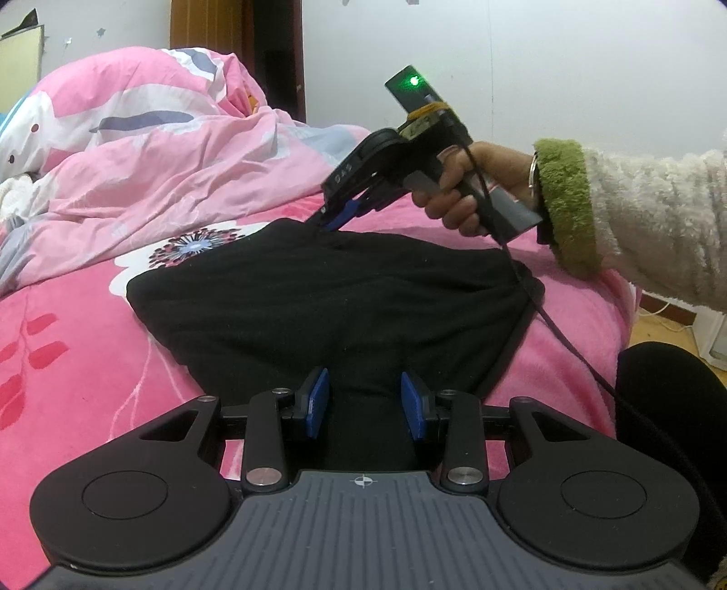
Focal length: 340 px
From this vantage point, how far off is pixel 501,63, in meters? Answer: Approx. 1.116 meters
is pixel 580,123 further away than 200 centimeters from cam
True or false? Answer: False
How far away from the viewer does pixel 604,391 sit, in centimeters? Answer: Approx. 16.5 centimeters
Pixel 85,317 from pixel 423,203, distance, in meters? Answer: Approx. 0.361 meters
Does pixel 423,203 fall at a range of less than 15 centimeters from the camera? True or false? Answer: False
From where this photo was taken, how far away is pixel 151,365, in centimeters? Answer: Approx. 20.0 centimeters
